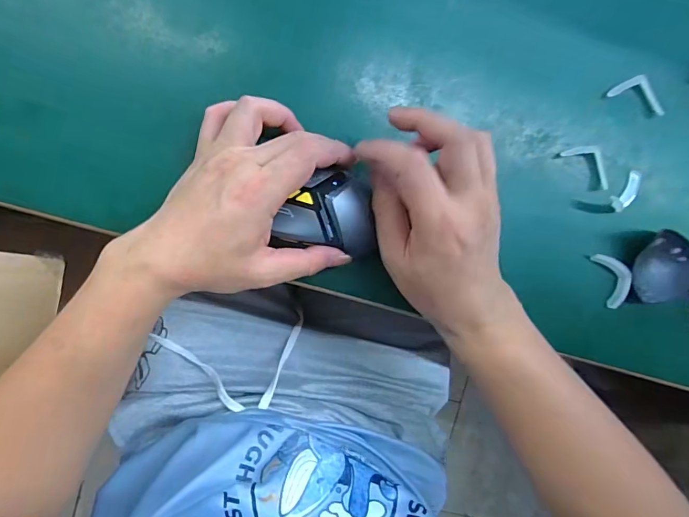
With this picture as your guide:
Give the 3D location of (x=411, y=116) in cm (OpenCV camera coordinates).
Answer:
(4.1, -8.9, 26.6)

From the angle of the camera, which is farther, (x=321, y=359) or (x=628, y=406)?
(x=628, y=406)

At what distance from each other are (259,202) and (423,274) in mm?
115

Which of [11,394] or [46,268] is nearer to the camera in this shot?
[11,394]

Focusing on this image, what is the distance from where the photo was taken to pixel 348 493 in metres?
0.322

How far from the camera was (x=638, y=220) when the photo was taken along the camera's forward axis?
37.1 cm

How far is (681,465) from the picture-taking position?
21.00 inches

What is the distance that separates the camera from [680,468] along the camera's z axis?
0.535m

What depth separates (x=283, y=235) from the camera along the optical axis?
0.292 m

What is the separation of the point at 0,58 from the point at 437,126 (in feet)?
1.004

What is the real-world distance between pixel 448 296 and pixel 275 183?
135 mm

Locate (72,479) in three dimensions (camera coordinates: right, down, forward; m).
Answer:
(-0.188, 0.153, 0.277)

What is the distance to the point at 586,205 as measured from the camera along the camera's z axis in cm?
37.0

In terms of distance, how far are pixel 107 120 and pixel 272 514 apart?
0.339m

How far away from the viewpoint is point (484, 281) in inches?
11.53

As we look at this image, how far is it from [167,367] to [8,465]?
19.3 cm

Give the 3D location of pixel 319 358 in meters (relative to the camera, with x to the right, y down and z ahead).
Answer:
(-0.028, 0.111, 0.464)

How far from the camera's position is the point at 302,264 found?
0.291 metres

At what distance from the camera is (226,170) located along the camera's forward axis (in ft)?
0.858

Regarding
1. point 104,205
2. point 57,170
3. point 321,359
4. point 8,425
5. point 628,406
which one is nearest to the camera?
point 8,425

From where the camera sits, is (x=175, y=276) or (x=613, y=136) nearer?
(x=175, y=276)

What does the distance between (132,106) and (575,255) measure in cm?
39.9

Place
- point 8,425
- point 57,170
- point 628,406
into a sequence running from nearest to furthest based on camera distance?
point 8,425, point 57,170, point 628,406
